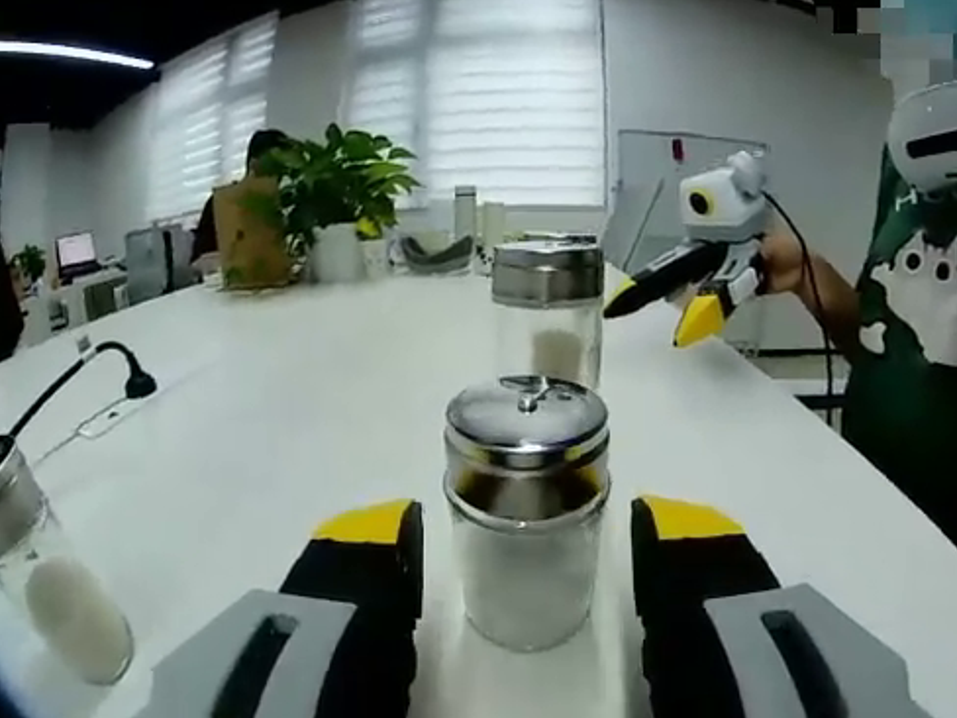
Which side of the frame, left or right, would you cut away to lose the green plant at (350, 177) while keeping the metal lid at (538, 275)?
left

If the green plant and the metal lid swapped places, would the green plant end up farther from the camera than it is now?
no

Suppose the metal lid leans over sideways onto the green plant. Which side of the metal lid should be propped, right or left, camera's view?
left

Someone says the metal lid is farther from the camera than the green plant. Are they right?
no

